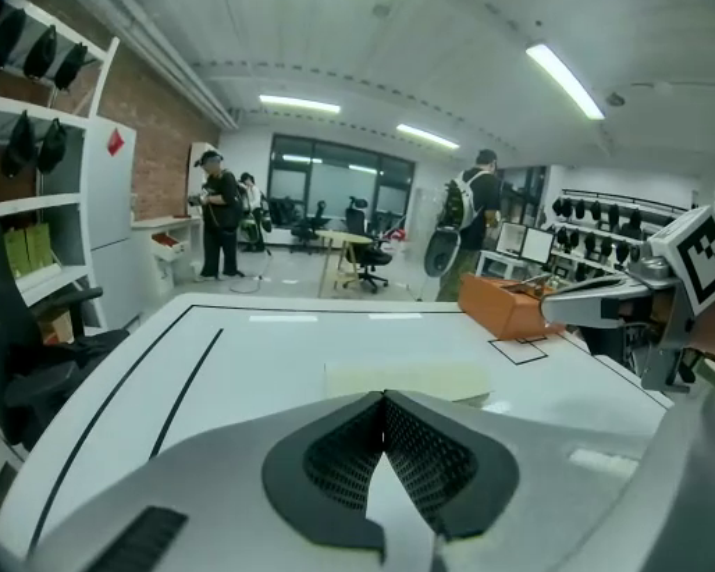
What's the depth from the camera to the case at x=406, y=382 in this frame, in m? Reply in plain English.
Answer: The camera sees the case at x=406, y=382 at a depth of 0.18 meters.
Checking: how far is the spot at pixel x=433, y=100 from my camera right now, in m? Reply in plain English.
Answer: From the viewpoint of this photo, the spot at pixel x=433, y=100 is 2.40 meters away.
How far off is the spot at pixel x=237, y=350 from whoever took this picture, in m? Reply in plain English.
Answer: The distance from the camera to the spot at pixel x=237, y=350 comes out to 0.23 meters.
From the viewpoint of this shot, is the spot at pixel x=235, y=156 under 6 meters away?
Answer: Yes.
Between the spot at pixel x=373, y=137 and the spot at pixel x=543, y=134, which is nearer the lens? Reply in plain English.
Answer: Of the spot at pixel x=543, y=134 and the spot at pixel x=373, y=137, the camera is closer to the spot at pixel x=543, y=134.
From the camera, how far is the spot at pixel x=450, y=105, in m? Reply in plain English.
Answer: The distance from the camera to the spot at pixel x=450, y=105 is 2.38 meters.
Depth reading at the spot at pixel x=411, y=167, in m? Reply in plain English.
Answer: The scene depth at the spot at pixel x=411, y=167 is 4.62 meters.
